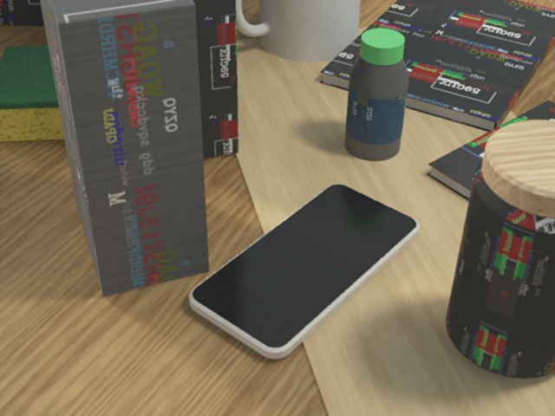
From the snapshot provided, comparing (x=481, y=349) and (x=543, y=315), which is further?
(x=481, y=349)

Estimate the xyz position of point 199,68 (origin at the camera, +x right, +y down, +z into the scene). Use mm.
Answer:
(-53, -96, 570)

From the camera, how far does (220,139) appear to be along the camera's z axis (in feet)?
2.00

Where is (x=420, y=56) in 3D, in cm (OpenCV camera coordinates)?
(12.4, -13.2, 72.2)

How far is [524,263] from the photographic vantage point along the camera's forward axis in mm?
401

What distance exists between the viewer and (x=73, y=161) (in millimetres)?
502

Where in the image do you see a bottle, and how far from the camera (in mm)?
(376,97), 583 mm

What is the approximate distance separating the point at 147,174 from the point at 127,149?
21mm

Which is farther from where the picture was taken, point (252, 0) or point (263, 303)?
point (252, 0)

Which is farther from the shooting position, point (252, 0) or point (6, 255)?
point (252, 0)

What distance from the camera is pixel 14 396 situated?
445mm

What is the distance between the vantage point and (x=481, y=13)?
2.595 ft

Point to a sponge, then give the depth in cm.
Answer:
(28, 95), 61.9 cm

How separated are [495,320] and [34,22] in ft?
1.79

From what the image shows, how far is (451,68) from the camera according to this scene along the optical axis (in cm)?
70.6

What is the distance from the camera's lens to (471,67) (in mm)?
708

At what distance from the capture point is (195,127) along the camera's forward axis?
45.4 centimetres

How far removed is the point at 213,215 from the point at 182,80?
0.15 metres

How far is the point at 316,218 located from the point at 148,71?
17.4 centimetres
